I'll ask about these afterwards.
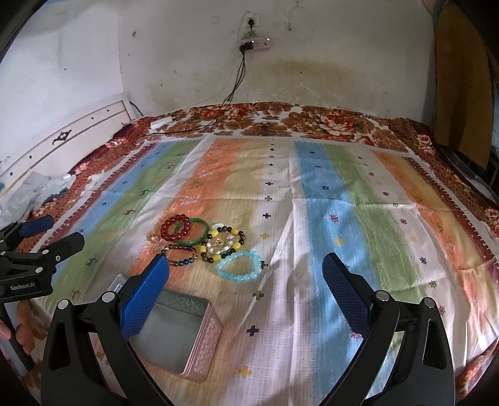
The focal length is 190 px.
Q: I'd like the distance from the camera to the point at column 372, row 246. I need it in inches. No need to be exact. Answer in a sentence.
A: The z-distance from the camera to the point at column 372, row 246 is 12 inches.
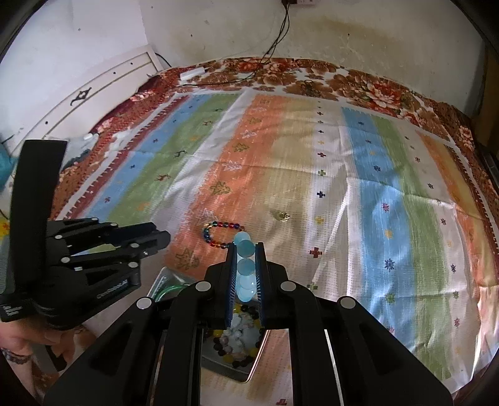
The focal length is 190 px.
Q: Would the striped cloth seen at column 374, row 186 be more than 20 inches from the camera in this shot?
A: Nope
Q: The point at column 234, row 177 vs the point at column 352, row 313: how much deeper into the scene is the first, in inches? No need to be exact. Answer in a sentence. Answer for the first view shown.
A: The depth of the point at column 234, row 177 exceeds that of the point at column 352, row 313 by 17 inches.
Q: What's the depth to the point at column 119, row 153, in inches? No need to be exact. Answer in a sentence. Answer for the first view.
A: The distance between the camera and the point at column 119, row 153 comes out to 29 inches.
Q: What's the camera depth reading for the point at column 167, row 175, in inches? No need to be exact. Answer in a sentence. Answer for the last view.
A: The point at column 167, row 175 has a depth from the camera of 15 inches.
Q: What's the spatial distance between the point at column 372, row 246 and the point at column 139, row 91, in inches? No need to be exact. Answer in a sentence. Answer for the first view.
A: Measured in 3D, the distance from the point at column 372, row 246 to the point at column 139, row 91 is 59 inches.
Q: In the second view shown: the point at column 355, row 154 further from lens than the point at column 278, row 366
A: Yep
